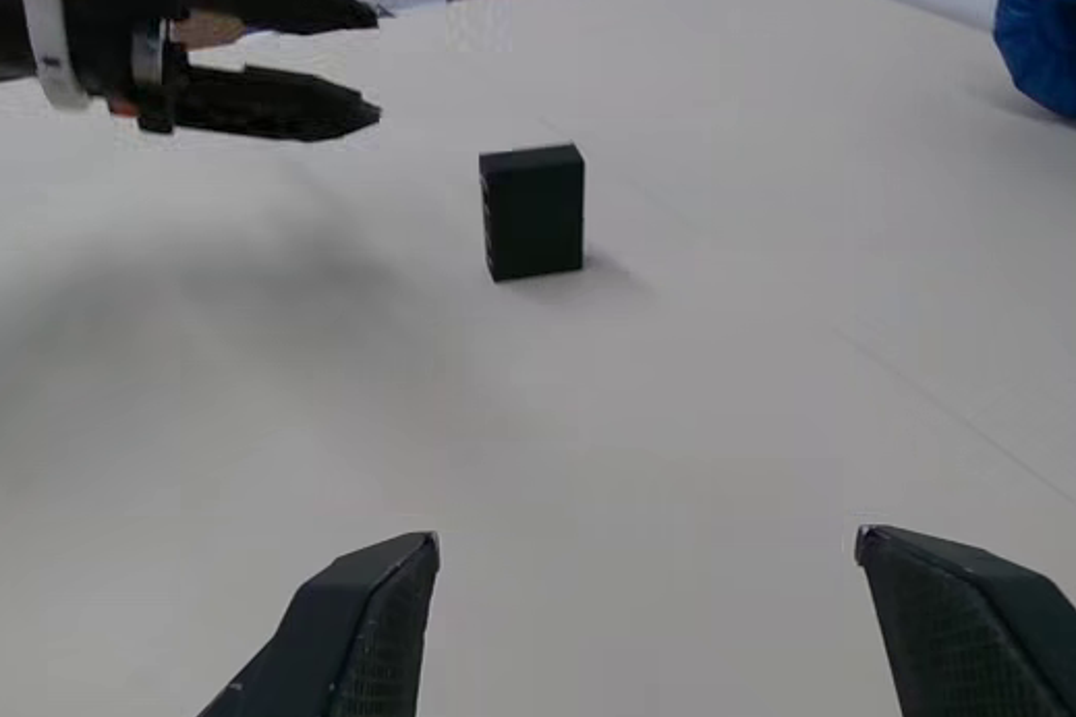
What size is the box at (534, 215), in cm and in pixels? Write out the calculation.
Actual size ≈ 5.7 cm
Opposite edges: (529, 148), (540, 276)
Size in pixels = sqrt((540 - 529)^2 + (276 - 148)^2) = 128 px
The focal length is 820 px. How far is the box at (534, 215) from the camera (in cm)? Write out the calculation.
Depth = focal length * actual size / size in pixels = 820 * 5.7 / 128 = 36.5 cm
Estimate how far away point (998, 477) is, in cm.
28.6
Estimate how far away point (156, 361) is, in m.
0.339
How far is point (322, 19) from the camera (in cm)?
32.5
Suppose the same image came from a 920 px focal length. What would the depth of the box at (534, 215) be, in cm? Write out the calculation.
Depth = focal length * actual size / size in pixels = 920 * 5.7 / 128 = 41.0 cm
